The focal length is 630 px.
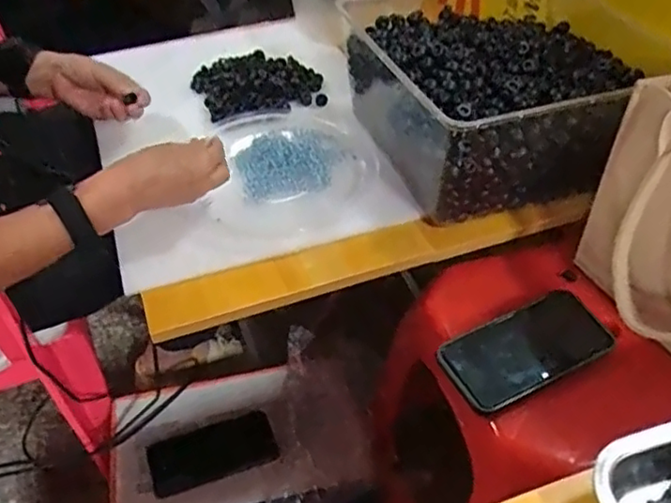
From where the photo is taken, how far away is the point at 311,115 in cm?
84.7

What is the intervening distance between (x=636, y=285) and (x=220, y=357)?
0.732 metres

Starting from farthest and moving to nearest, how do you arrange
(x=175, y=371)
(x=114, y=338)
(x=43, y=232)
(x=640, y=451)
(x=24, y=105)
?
(x=114, y=338) → (x=175, y=371) → (x=24, y=105) → (x=43, y=232) → (x=640, y=451)

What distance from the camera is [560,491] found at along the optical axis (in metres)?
0.435

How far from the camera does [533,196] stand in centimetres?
71.3

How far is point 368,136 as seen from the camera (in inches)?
31.43

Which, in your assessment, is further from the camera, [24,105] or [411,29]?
[24,105]

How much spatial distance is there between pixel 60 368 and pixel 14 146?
11.43 inches

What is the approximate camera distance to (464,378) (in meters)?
0.581

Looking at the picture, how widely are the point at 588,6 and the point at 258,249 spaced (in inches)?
20.71

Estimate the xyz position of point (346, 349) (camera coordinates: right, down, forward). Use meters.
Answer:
(0.016, 0.142, 0.918)

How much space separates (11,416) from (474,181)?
92.3cm

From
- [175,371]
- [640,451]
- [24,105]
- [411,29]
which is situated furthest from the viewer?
[175,371]

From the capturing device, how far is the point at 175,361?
106.1 centimetres

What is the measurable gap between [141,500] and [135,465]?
0.149 feet

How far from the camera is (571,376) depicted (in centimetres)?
59.7

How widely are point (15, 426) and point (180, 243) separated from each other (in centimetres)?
65.2

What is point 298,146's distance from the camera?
0.777 metres

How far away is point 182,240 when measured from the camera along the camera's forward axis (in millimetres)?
678

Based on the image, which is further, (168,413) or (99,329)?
(99,329)

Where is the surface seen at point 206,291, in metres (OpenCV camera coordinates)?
(-0.136, 0.042, 0.662)

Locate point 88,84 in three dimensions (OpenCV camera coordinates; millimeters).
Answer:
(-315, -213, 795)

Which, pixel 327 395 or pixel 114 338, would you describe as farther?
pixel 114 338
